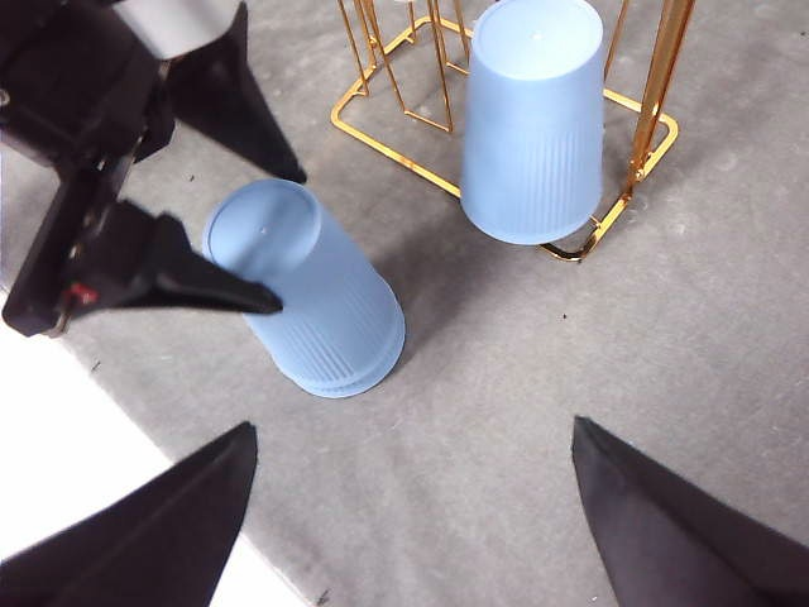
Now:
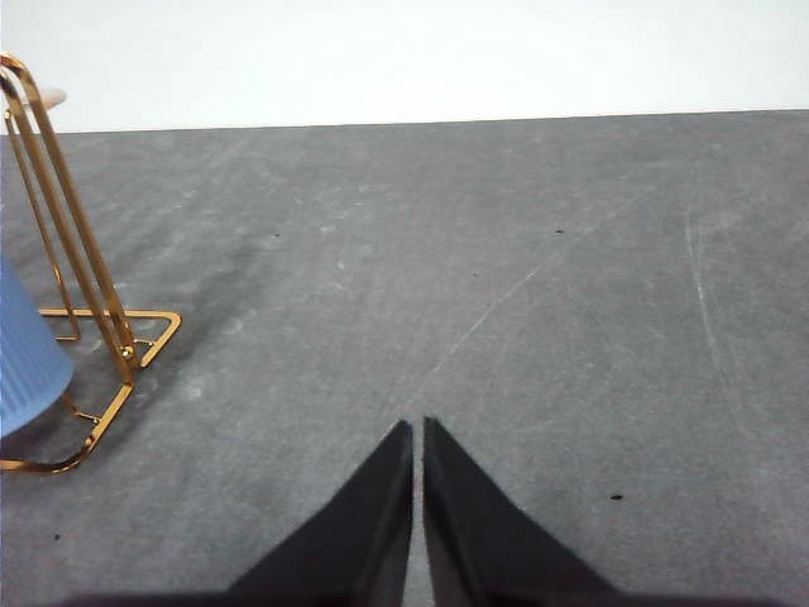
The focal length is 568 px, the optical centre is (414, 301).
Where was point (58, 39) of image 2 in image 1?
out of view
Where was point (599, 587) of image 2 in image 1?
on the gripper
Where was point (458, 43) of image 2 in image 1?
out of view
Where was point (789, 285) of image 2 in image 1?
out of view
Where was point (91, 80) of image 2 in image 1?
out of view
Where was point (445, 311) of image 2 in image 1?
hidden
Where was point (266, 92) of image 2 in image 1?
out of view
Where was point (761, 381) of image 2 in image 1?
out of view
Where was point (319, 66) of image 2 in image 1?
out of view
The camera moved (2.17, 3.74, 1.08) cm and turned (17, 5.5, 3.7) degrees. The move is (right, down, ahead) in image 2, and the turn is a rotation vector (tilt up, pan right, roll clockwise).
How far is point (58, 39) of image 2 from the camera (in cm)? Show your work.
Same point in image 1: out of view, so can't triangulate
Estimated depth ~ 67.6 cm
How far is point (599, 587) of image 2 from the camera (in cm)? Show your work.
Same point in image 1: it moves with the camera, so can't triangulate
Estimated depth ~ 6.8 cm
